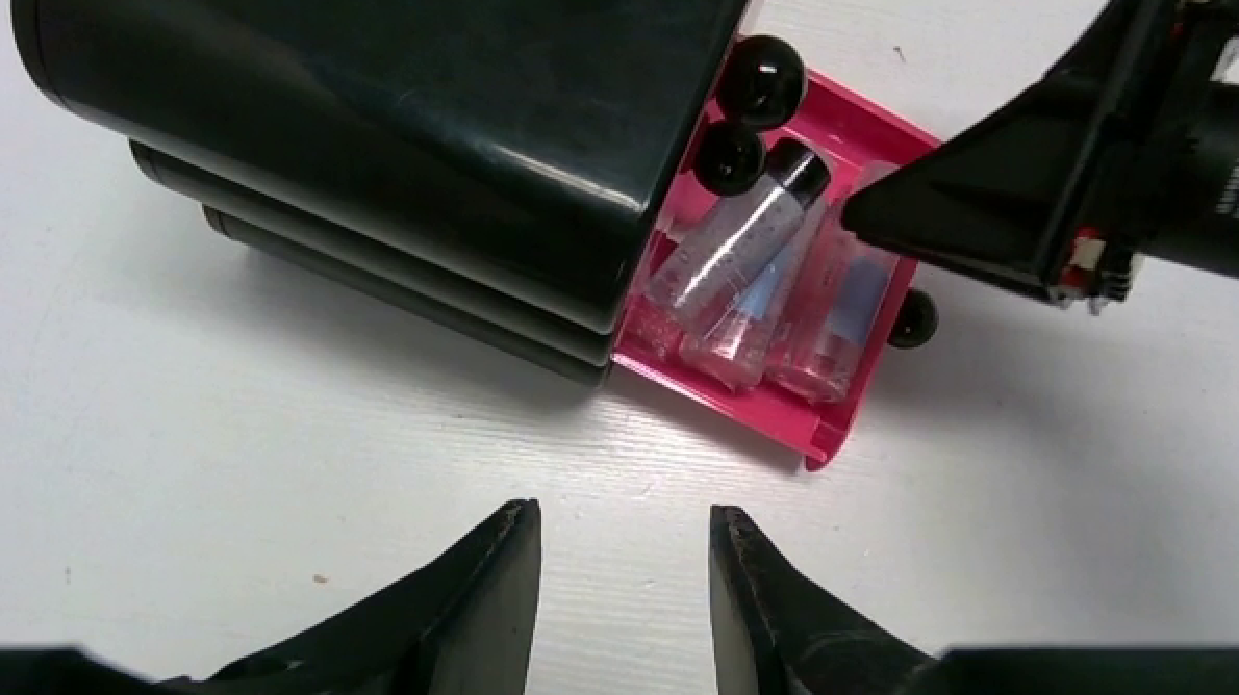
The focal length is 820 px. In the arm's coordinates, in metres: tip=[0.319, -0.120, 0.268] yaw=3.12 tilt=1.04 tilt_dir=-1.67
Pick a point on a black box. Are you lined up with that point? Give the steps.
Black box: pixel (396, 69)
Going straight down, the gripper lands at: (571, 543)
Error right in the picture ≈ -0.060 m
Error up in the picture ≈ 0.134 m
Picture right, in the arm's axes = (cos(yaw), sin(yaw)) = (cos(3.12), sin(3.12)) = (-1.000, 0.022)
Picture up, in the arm's axes = (-sin(yaw), cos(yaw)) = (-0.022, -1.000)
Move = error right · picture right + error up · picture up = -0.060 · (-1.000, 0.022) + 0.134 · (-0.022, -1.000) = (0.057, -0.135) m
New position = tip + move = (0.319, -0.120) + (0.057, -0.135) = (0.376, -0.255) m
Distance to move = √(0.057² + (-0.135)²) = 0.147 m
Lined up (within 0.02 m)? 0.147 ≥ 0.02, so no
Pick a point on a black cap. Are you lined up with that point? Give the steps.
Black cap: pixel (796, 171)
Going straight down, the gripper lands at: (571, 543)
Error right in the picture ≈ 0.088 m
Error up in the picture ≈ 0.154 m
Picture right, in the arm's axes = (cos(yaw), sin(yaw)) = (cos(3.12), sin(3.12)) = (-1.000, 0.022)
Picture up, in the arm's axes = (-sin(yaw), cos(yaw)) = (-0.022, -1.000)
Move = error right · picture right + error up · picture up = 0.088 · (-1.000, 0.022) + 0.154 · (-0.022, -1.000) = (-0.091, -0.152) m
New position = tip + move = (0.319, -0.120) + (-0.091, -0.152) = (0.228, -0.272) m
Distance to move = √((-0.091)² + (-0.152)²) = 0.177 m
Lined up (within 0.02 m)? 0.177 ≥ 0.02, so no
